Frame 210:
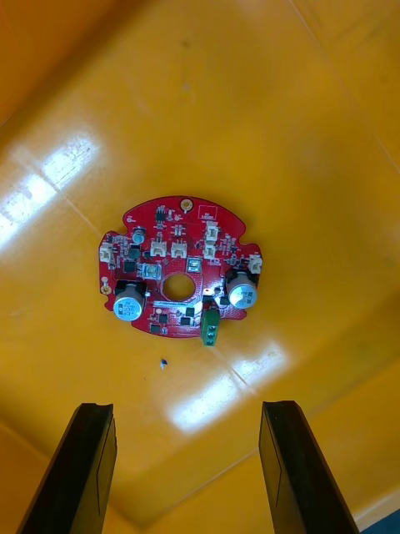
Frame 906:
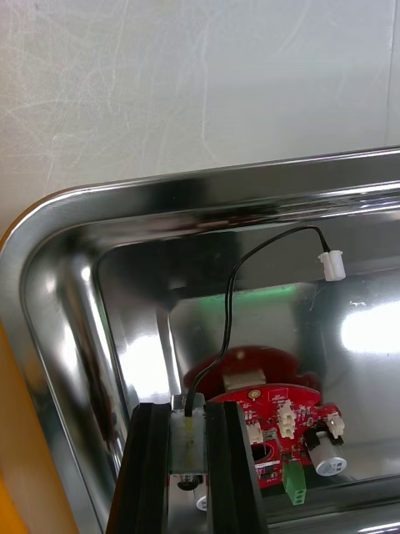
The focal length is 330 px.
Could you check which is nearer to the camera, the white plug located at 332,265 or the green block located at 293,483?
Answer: white plug
